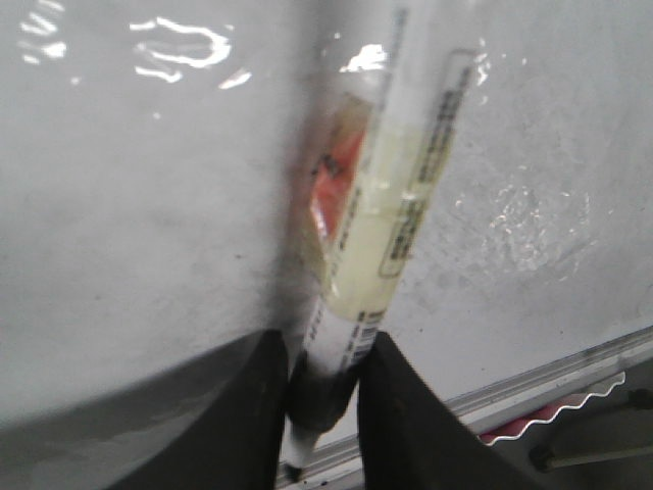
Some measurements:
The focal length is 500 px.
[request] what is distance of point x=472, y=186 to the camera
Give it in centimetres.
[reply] Somewhere near 14.2 centimetres.
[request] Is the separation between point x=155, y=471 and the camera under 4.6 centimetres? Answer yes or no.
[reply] no
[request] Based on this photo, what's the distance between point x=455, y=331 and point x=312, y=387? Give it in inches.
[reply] 3.1 inches
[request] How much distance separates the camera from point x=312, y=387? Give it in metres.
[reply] Roughly 0.103 metres.
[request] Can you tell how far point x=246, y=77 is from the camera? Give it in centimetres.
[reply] Its depth is about 9.5 centimetres.
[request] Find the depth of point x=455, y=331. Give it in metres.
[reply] About 0.168 metres.
